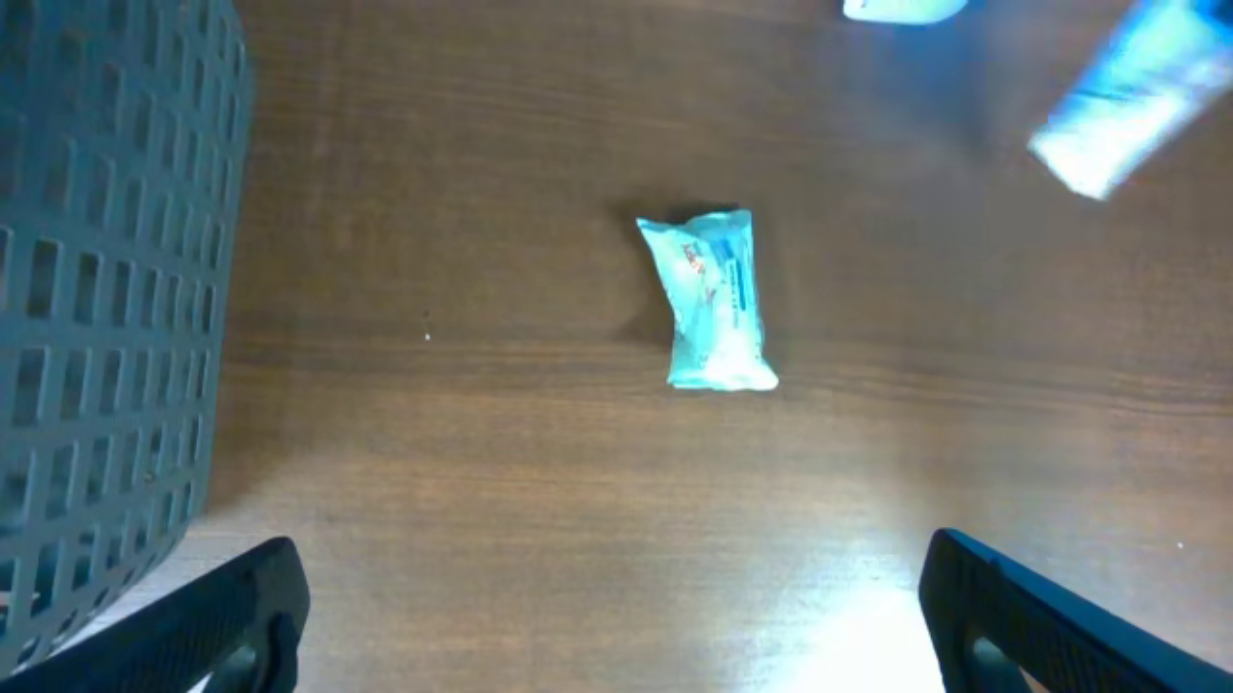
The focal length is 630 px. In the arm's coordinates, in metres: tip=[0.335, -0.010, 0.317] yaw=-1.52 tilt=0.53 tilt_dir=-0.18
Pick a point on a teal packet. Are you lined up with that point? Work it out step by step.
Teal packet: at (700, 249)
Spot straight below the gripper: (552, 425)
Offset right in the picture ≈ 0.091 m
Offset up in the picture ≈ 0.115 m
Picture right, in the arm's axes = (cos(yaw), sin(yaw)) = (cos(-1.52), sin(-1.52)) = (0.051, -0.999)
Picture up, in the arm's axes = (-sin(yaw), cos(yaw)) = (0.999, 0.051)
Move = offset right × picture right + offset up × picture up = 0.091 × (0.051, -0.999) + 0.115 × (0.999, 0.051) = (0.120, -0.085) m
Goal = tip + move = (0.335, -0.010) + (0.120, -0.085) = (0.455, -0.095) m
Length of the move = √(0.120² + (-0.085)²) = 0.147 m
Lined up (within 0.02 m)? 0.147 ≥ 0.02, so no
